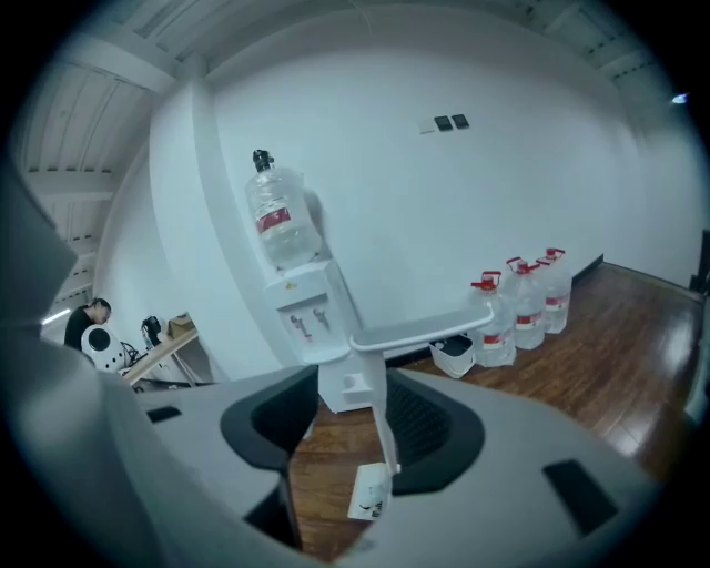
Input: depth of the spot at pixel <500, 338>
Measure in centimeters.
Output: 67.8 cm
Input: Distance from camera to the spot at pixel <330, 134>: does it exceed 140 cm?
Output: no
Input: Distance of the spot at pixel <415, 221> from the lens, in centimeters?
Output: 82.2 cm
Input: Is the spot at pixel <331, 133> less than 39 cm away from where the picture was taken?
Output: no
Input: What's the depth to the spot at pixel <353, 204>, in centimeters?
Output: 82.6 cm
